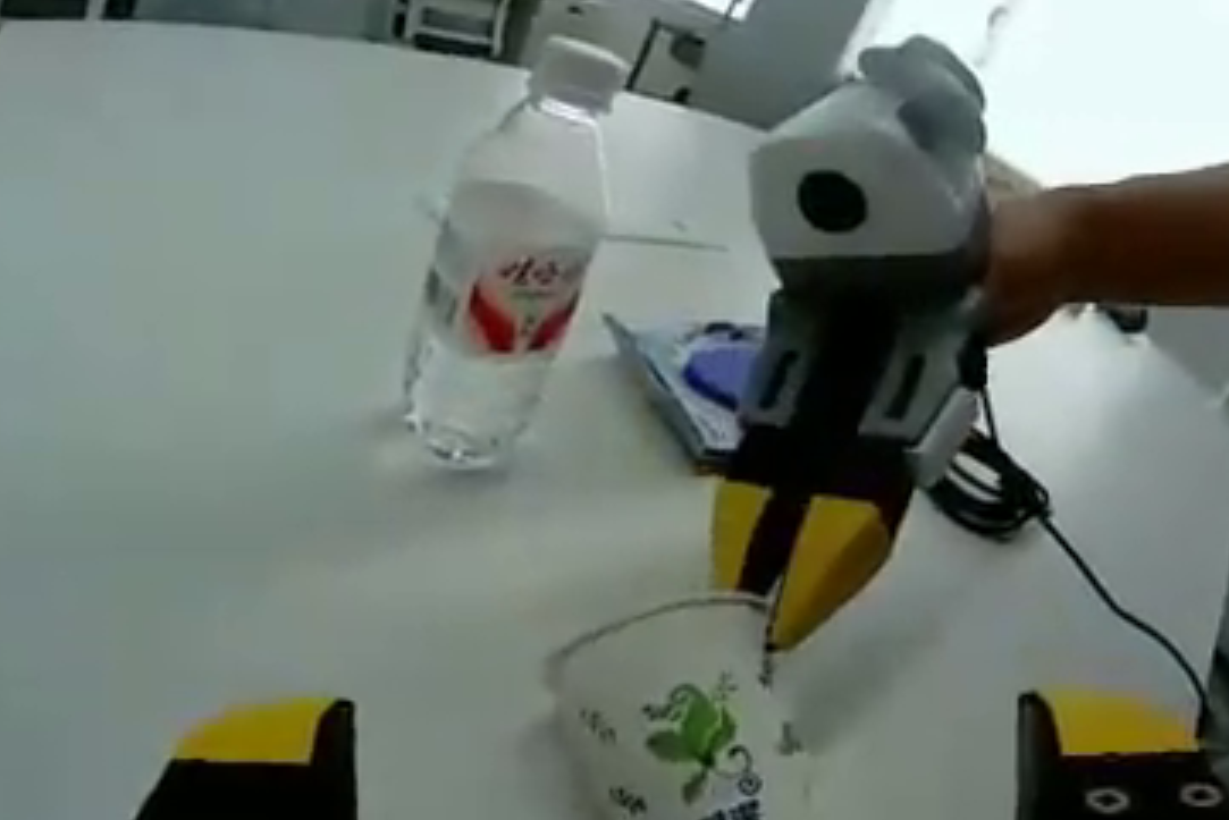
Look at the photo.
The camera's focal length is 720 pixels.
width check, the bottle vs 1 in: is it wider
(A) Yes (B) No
(A)

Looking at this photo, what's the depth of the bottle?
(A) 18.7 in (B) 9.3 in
(B)

